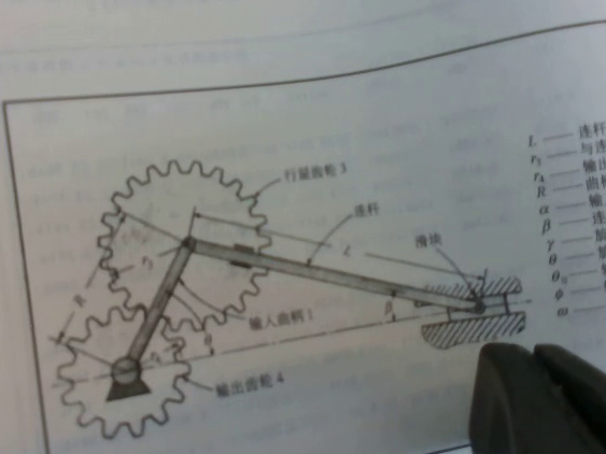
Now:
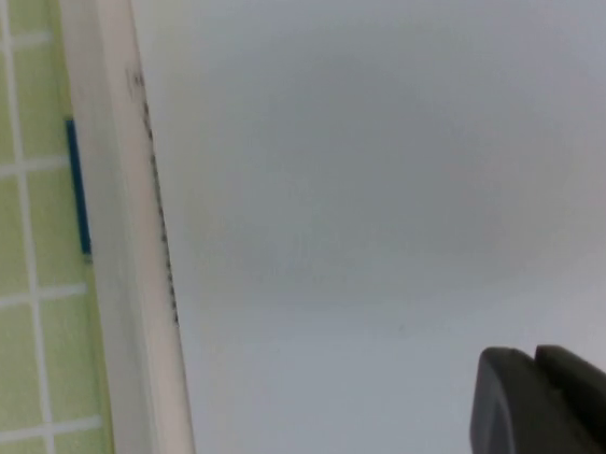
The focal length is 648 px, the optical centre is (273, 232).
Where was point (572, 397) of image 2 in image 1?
on the gripper
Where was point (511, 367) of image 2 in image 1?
on the gripper
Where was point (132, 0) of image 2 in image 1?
out of view
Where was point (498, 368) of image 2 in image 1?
on the gripper
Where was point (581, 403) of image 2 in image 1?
on the gripper
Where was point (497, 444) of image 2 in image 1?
on the gripper
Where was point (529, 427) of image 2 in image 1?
on the gripper
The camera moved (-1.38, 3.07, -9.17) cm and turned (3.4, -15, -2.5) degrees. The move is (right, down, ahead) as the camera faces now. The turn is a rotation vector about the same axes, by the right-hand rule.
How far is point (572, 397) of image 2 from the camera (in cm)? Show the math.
Match in image 1: it moves with the camera, so can't triangulate
Depth ≈ 9.3 cm
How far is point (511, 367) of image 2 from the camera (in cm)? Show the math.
Match in image 1: it moves with the camera, so can't triangulate
Depth ≈ 10.1 cm
